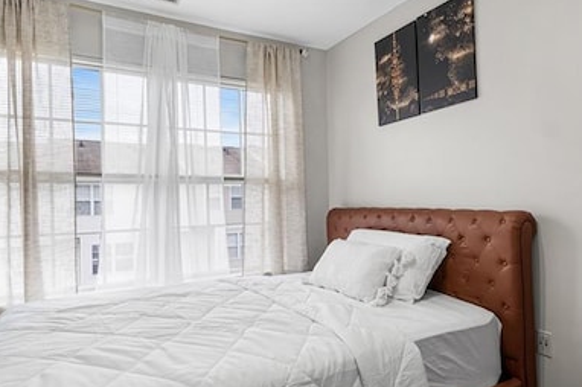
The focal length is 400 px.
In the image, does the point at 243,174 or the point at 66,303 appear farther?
the point at 243,174

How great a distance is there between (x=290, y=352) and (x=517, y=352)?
117cm

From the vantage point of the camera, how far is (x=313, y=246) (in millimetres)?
3641

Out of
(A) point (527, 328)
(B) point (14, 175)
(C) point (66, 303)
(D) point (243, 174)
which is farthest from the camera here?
(D) point (243, 174)

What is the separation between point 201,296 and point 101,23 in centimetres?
207

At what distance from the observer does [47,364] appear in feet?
4.55

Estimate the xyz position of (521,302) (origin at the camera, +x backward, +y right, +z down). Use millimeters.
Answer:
(-1794, 1114, 524)

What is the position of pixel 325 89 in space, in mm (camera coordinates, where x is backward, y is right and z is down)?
(-3724, 347, -977)

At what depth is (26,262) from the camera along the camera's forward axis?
2650 millimetres

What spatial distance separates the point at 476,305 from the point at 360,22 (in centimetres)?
229

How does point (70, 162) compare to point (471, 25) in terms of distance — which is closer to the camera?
point (471, 25)

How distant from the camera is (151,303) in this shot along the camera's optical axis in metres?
2.12

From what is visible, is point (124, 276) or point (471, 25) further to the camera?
point (124, 276)

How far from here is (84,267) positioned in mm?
2857

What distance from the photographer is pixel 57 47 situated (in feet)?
9.18

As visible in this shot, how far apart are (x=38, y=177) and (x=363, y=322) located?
225 centimetres

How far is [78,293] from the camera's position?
2.81 metres

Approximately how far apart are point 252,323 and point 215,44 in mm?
2327

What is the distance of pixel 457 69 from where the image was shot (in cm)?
233

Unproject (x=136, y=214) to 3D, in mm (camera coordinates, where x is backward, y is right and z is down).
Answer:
(-3001, -1079, 149)

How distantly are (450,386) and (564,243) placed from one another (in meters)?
0.87

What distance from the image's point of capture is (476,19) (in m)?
2.22

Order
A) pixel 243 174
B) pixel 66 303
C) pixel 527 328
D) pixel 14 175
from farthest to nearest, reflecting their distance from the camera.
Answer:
pixel 243 174 → pixel 14 175 → pixel 66 303 → pixel 527 328
